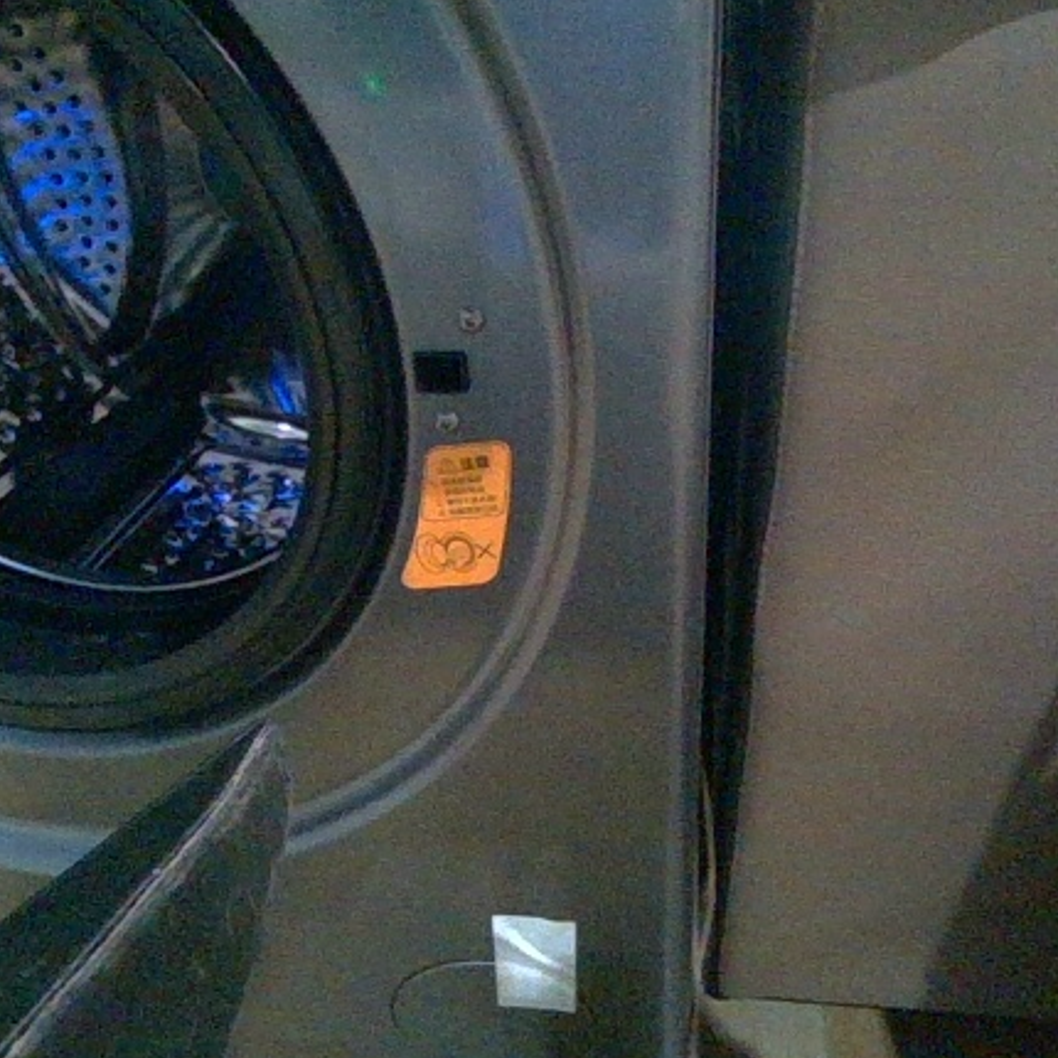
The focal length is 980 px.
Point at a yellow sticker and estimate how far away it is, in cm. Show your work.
Pixel: (458, 515)
Edges: (419, 508), (509, 525)
Apparent size = √((509 - 419)² + (525 - 508)²) = 92 px
Real size ≈ 3.3 cm
Distance = focal length · real size / apparent size = 980 · 3.3 / 92 = 35.2 cm
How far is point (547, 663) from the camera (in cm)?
37.8
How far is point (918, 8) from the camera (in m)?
0.275
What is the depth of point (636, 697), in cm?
37.9
